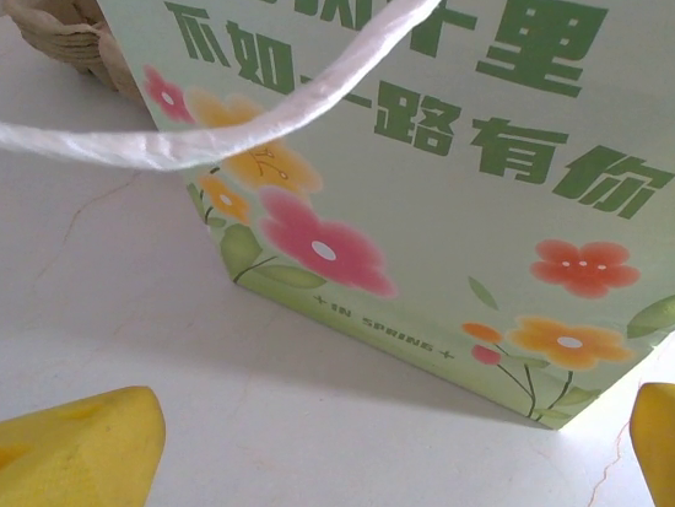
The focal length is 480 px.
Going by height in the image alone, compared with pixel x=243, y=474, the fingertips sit higher.
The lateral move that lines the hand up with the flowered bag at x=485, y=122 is 2.1 centimeters right.
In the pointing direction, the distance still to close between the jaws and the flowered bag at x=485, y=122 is 4.4 centimeters.
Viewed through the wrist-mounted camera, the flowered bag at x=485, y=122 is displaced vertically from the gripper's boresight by 4.6 centimeters up.
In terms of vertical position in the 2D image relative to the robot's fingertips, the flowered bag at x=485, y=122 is further up.
